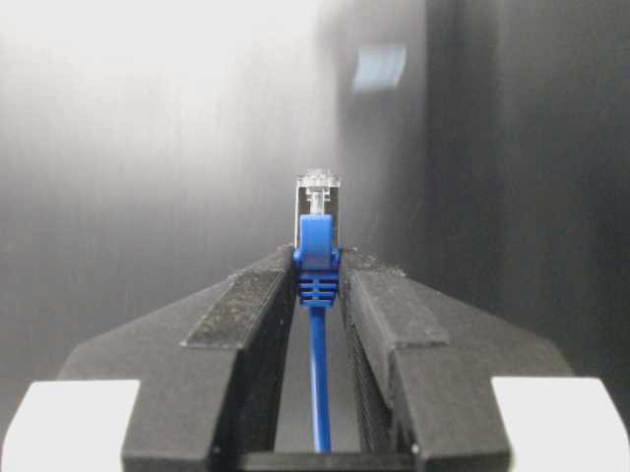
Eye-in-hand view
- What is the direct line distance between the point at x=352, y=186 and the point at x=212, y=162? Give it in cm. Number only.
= 5.7
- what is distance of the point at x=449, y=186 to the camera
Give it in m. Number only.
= 0.245
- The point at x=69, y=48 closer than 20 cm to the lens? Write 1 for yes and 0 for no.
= 0
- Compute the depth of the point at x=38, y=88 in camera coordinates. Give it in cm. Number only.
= 27.2
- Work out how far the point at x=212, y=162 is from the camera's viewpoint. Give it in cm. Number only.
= 25.7
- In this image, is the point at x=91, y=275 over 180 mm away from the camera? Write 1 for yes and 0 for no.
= 1
